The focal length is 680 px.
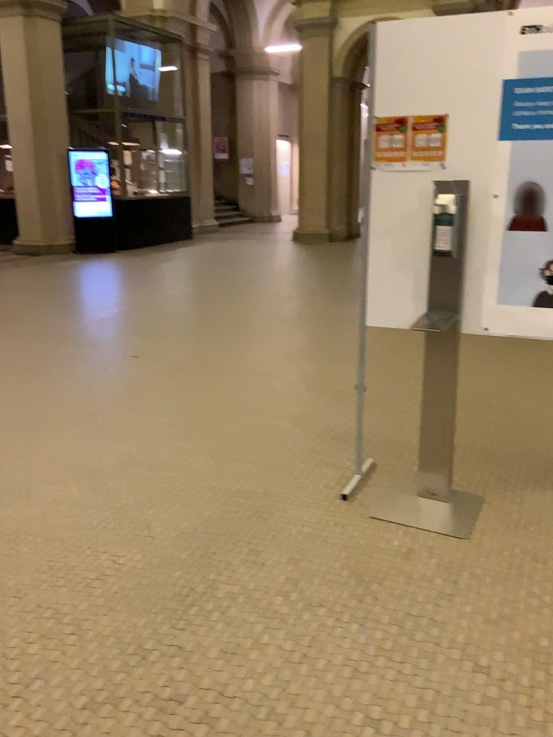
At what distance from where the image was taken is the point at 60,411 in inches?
160

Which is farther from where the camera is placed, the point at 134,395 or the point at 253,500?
the point at 134,395

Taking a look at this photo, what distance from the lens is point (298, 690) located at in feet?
6.21

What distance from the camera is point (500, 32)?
2.47 meters

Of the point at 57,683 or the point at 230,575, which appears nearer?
the point at 57,683

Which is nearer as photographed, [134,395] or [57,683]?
[57,683]

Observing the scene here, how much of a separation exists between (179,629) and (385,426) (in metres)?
1.96

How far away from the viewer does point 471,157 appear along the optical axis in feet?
8.58

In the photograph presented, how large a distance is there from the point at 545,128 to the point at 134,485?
2.26 m

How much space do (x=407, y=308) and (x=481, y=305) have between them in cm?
30

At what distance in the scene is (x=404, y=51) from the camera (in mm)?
2647

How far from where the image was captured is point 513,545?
8.55 ft

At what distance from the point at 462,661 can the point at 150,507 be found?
1.45 m

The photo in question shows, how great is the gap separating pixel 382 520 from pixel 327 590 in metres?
0.56

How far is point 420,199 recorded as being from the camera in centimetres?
275

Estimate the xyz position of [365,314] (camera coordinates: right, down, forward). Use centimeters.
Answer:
(38, -23, 292)

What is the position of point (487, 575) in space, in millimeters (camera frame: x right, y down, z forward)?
(745, 728, 2419)

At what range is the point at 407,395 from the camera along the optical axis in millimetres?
4334

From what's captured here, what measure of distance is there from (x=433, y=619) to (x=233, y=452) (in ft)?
5.06

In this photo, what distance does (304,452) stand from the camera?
3.49 m

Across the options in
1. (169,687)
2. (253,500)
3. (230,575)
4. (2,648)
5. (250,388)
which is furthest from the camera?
(250,388)

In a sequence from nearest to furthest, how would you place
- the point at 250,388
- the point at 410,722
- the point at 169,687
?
the point at 410,722 < the point at 169,687 < the point at 250,388

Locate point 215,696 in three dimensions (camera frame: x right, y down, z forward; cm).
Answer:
(-17, 89, 187)
